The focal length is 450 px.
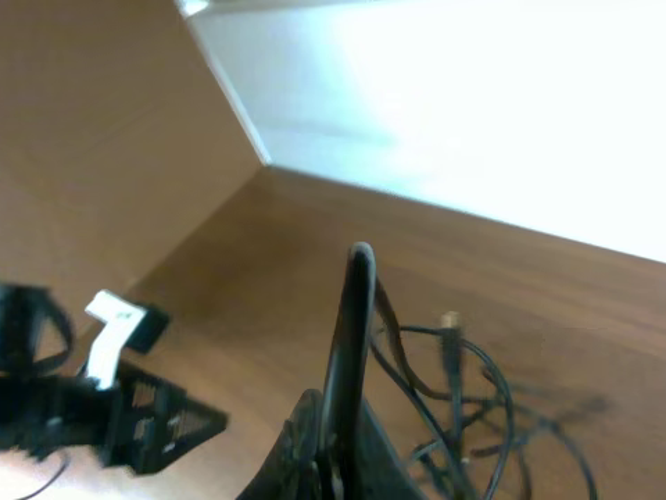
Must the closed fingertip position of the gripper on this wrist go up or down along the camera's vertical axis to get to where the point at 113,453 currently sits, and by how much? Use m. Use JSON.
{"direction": "down", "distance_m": 0.122}

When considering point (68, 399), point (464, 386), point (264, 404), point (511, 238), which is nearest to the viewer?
point (68, 399)

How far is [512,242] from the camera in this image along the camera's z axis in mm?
712

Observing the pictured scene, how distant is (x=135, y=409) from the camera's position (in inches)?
14.13

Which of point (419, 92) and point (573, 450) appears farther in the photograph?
point (419, 92)

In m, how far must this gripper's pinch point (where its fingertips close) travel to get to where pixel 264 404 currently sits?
0.601

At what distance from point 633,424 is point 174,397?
0.482 m

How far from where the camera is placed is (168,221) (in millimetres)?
967

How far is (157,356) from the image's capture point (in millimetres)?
789

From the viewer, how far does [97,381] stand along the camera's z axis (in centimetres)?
36.7

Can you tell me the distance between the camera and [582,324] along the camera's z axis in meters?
0.585

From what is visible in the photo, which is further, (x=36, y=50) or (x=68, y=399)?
(x=36, y=50)

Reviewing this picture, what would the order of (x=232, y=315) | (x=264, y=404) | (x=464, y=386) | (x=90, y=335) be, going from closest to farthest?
(x=464, y=386)
(x=264, y=404)
(x=232, y=315)
(x=90, y=335)

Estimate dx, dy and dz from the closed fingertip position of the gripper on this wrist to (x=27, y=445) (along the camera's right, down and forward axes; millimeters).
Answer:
(-221, 105, 229)

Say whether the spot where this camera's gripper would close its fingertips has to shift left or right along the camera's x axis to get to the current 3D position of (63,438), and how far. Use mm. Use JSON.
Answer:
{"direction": "left", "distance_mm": 204}

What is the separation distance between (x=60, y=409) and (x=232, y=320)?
1.491 ft

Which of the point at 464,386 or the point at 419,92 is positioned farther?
the point at 419,92

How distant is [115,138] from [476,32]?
65.4 cm

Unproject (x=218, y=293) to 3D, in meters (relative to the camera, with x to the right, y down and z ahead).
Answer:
(-0.215, 0.082, 0.849)

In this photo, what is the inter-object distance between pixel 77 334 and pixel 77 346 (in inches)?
1.07

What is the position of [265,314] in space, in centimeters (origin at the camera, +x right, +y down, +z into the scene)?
(-11.5, 11.1, 77.5)

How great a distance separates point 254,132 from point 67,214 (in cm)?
43.0

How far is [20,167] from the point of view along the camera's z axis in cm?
74.7

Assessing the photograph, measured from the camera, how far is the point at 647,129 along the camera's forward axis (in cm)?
49.6

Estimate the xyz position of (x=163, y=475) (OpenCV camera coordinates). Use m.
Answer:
(-0.237, 0.315, 0.629)

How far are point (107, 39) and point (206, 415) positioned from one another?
70.6cm

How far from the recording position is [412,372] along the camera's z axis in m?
0.613
